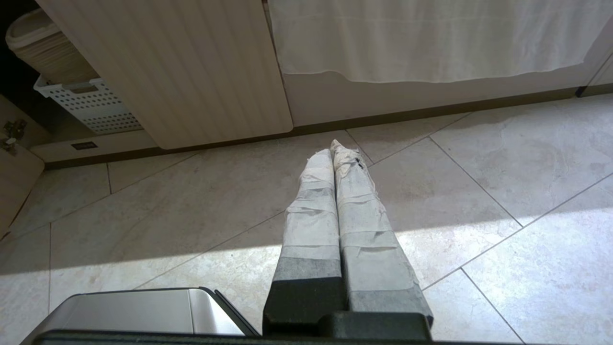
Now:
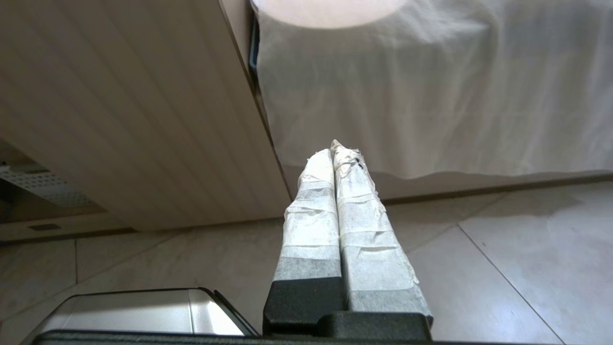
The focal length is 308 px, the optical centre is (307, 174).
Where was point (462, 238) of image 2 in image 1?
[432, 145]
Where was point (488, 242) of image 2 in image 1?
[452, 147]
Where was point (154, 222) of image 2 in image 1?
[177, 138]
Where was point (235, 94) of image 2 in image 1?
out of view
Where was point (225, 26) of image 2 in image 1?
out of view
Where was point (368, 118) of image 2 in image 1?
[347, 23]
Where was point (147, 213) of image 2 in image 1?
[172, 127]
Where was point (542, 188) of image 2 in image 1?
[499, 108]
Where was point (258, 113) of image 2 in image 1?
[265, 17]
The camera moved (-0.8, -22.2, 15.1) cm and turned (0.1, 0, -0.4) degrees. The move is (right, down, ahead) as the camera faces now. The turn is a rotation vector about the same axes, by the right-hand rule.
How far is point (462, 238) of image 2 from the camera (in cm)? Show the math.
Same point in image 1: (432, 145)
Lens distortion: small
Corrected for the turn = (432, 145) rotated by (-0.1, 0, 0.4) degrees = (432, 146)
Parallax in y = 146 − 238 = -92 px
Pixels from centre = 146 − 174 = -28 px
Depth = (focal length × move down − pixels from centre × move ahead) / parallax = (308 × (-22.2) − (-28) × 15.1) / (-92) = (-6837.6 − (-422.8)) / (-92) = -6414.8 / (-92) = 69.7 cm
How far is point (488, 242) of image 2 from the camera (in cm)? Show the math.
Same point in image 1: (452, 147)
Lens distortion: small
Corrected for the turn = (452, 147) rotated by (-0.1, 0, 0.4) degrees = (452, 149)
Parallax in y = 149 − 242 = -93 px
Pixels from centre = 149 − 174 = -25 px
Depth = (focal length × move down − pixels from centre × move ahead) / parallax = (308 × (-22.2) − (-25) × 15.1) / (-93) = (-6837.6 − (-377.5)) / (-93) = -6460.1 / (-93) = 69.5 cm
